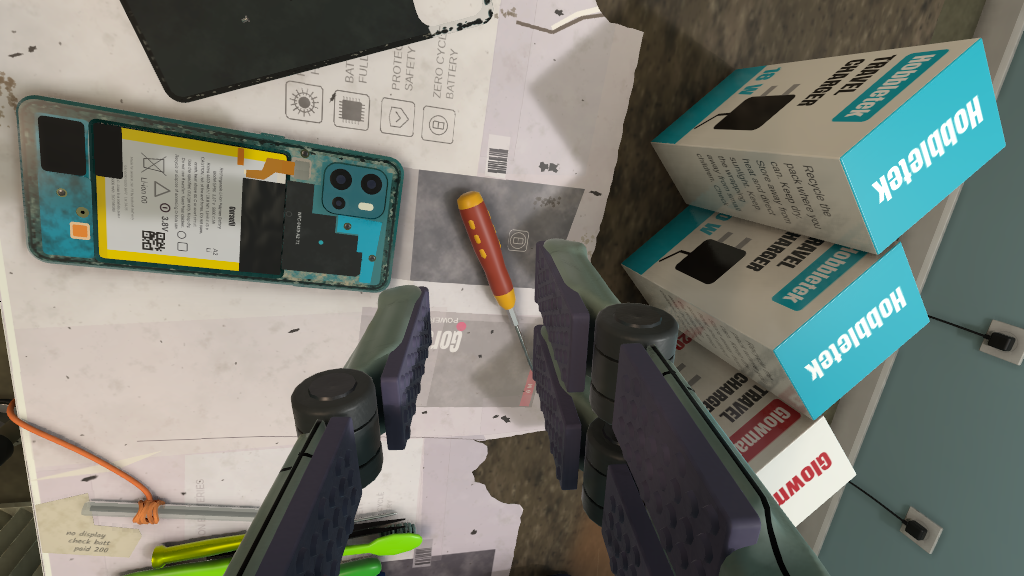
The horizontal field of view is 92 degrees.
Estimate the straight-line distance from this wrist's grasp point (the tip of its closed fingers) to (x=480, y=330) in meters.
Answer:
0.19

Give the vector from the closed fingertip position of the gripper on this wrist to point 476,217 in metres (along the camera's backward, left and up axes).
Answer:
(-0.147, 0.012, 0.053)

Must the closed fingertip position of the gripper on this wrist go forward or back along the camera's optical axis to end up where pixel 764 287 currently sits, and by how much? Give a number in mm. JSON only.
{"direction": "forward", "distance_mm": 105}

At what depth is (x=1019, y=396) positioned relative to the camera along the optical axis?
3.815 ft

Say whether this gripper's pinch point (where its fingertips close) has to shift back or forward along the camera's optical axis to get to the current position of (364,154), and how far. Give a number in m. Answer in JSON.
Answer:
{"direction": "forward", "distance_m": 0.129}

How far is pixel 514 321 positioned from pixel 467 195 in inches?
3.34

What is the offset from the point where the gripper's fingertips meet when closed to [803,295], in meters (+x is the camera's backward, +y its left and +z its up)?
(-0.088, -0.134, 0.011)

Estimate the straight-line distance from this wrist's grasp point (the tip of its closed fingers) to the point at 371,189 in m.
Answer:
0.16

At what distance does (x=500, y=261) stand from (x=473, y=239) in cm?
2.1

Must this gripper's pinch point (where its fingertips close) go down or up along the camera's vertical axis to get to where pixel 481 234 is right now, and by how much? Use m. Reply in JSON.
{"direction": "up", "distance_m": 0.044}

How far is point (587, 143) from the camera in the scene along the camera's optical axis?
0.974ft

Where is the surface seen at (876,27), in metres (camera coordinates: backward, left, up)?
(-0.326, -0.238, 0.170)

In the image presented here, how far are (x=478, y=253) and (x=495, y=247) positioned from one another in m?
0.01

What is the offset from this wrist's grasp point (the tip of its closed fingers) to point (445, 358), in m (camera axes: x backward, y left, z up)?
(-0.186, 0.035, -0.030)

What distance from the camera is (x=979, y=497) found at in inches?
48.28

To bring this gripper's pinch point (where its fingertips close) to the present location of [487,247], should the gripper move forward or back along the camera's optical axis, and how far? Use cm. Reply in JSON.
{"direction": "forward", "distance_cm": 15.4}

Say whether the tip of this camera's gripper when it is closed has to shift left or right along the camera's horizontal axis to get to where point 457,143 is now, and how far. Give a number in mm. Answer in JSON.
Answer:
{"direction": "left", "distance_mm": 23}

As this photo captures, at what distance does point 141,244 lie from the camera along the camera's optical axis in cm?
24.4

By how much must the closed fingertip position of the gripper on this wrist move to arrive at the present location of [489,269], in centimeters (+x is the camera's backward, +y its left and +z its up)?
(-16.2, 0.6, 2.5)

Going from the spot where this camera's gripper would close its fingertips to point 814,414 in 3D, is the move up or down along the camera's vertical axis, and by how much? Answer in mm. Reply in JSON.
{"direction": "down", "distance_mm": 43}
